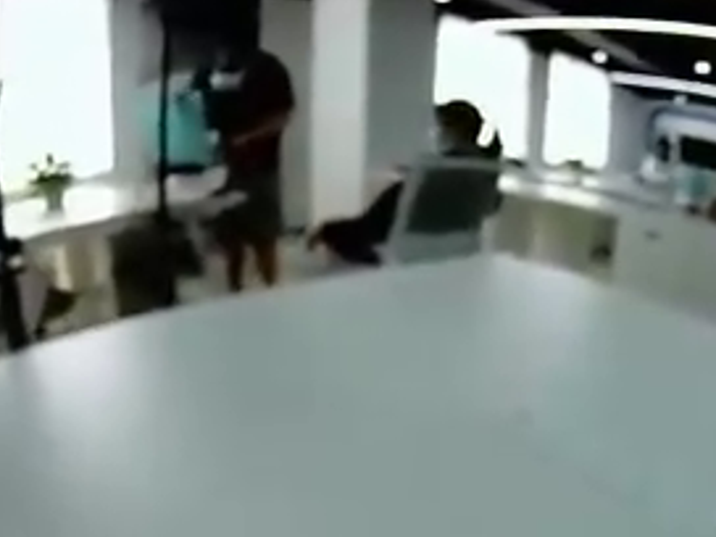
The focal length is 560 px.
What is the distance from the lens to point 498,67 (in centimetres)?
440.0

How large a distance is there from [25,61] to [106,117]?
2.139 ft

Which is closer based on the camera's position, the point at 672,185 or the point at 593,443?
the point at 593,443

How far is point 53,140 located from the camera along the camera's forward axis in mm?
2912

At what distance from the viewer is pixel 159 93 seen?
1437 mm

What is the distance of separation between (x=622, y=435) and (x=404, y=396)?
0.198 m

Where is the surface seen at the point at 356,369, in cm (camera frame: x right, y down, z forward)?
(-0.1, 9.9, 53.9)

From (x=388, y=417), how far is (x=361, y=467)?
0.078 metres

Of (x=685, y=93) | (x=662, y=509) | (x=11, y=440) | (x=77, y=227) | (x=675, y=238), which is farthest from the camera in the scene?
(x=685, y=93)

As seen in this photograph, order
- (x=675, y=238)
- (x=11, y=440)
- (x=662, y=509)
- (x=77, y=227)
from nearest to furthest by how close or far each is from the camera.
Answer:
1. (x=662, y=509)
2. (x=11, y=440)
3. (x=77, y=227)
4. (x=675, y=238)

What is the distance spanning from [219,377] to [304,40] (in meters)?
3.615

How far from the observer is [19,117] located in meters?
2.743

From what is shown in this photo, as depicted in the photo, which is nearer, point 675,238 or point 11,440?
point 11,440

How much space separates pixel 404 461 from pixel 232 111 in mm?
1813

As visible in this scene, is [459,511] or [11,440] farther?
[11,440]

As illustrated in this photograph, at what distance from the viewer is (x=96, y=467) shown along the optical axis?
1.207 ft

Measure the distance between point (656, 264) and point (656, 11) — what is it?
2.845m

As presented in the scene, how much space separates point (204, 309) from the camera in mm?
738

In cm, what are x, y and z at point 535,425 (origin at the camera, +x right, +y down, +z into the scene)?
(15.1, 12.7, 43.9)

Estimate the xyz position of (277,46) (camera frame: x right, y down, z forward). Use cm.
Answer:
(-53.2, -155.9, 359.9)

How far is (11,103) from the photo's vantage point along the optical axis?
2695 millimetres

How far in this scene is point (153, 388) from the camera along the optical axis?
19.71 inches

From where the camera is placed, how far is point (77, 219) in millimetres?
1673
